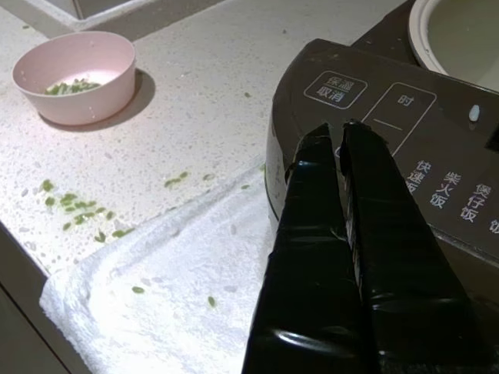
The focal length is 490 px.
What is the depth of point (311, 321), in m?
0.08
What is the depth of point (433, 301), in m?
0.08
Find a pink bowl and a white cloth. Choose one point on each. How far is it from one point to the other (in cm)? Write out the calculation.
Pink bowl: at (89, 55), depth ≈ 54.8 cm
White cloth: at (158, 342), depth ≈ 32.3 cm
Gap in the image plane ≈ 27.9 cm
Depth gap = 54.8 - 32.3 = 22.5 cm
Straight-line distance = √(gap in the image plane² + depth gap²) = √(27.9² + 22.5²) = 35.8 cm
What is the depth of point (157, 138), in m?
0.48
